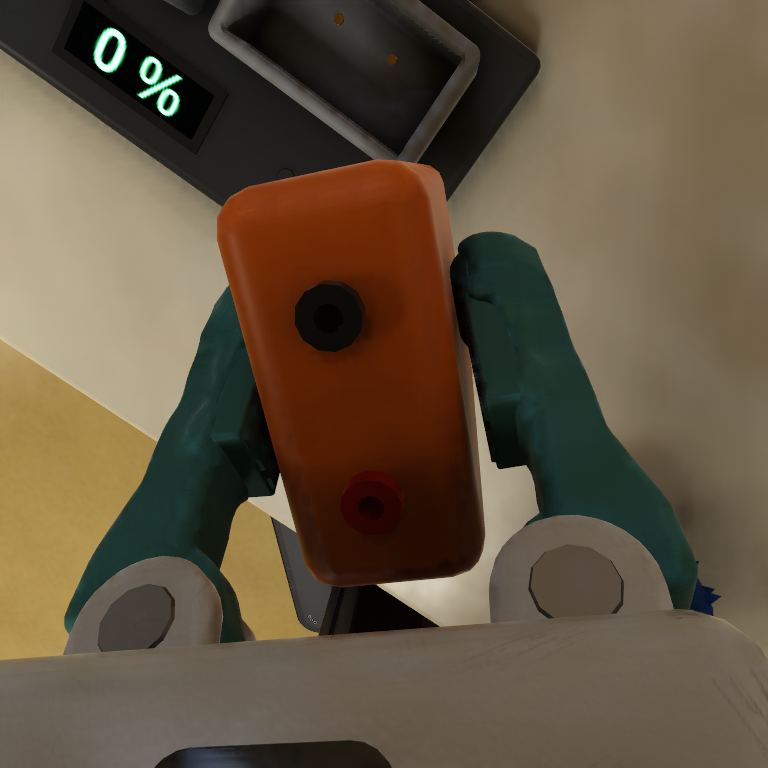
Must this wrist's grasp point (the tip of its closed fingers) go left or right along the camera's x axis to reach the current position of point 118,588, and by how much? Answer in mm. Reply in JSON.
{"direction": "left", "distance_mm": 32}

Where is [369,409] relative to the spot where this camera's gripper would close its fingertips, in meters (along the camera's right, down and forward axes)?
(-0.001, 0.019, -0.036)

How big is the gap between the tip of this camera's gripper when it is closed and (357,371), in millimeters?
40

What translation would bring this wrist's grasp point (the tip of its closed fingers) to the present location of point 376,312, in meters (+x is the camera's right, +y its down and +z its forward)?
(0.000, 0.006, -0.041)

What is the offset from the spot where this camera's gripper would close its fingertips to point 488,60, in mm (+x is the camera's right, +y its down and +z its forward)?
(40, -106, 109)

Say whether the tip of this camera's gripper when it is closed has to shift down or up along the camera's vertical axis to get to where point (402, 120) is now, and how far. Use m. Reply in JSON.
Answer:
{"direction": "up", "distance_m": 0.086}

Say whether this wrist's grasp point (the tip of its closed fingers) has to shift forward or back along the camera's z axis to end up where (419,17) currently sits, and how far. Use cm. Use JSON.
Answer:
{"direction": "forward", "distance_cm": 7.7}

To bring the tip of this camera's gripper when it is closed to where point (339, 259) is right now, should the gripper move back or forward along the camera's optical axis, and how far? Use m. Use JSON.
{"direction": "back", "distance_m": 0.043}

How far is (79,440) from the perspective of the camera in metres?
1.368

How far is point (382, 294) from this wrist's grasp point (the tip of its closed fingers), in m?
0.042

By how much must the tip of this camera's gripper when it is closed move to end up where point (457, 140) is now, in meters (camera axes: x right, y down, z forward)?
(0.030, -0.080, 0.120)

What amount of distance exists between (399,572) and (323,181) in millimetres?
58

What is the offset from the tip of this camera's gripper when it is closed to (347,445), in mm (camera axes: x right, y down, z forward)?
(-4, 25, -34)

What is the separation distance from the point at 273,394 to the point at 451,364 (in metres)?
0.026

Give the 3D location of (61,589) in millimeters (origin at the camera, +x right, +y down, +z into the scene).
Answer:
(-797, 508, 1516)

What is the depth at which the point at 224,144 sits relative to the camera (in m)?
0.252

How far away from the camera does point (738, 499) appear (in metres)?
0.306

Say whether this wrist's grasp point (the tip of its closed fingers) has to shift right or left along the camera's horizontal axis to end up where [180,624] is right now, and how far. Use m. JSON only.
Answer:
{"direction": "left", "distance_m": 0.022}

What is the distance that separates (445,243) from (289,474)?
0.052 meters

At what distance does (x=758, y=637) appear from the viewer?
331 mm
